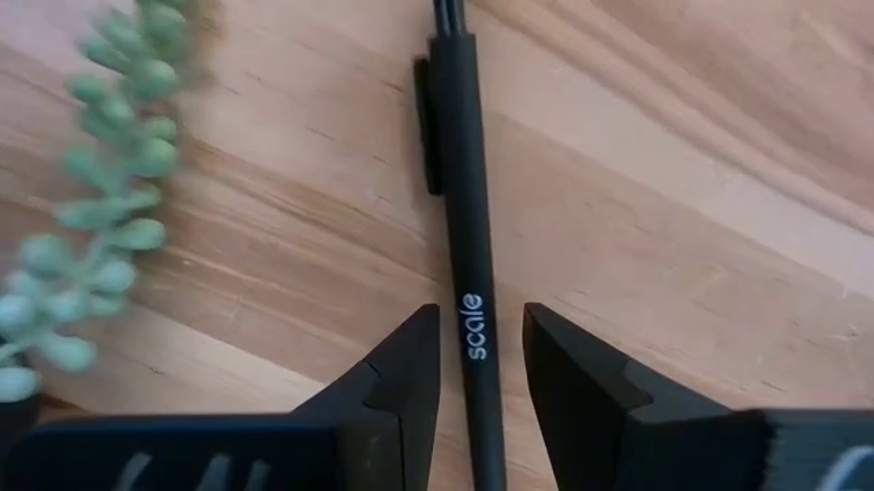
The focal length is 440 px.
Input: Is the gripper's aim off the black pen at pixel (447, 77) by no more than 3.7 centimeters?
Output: no
